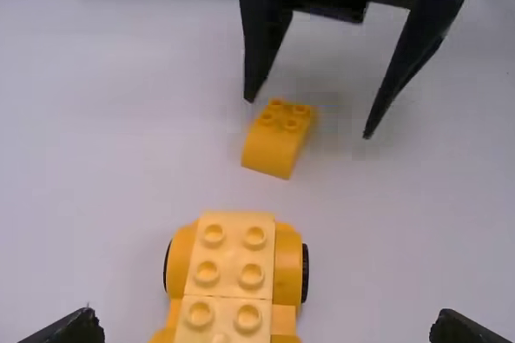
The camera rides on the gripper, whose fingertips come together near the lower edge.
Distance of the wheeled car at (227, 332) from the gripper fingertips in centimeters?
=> 2.2
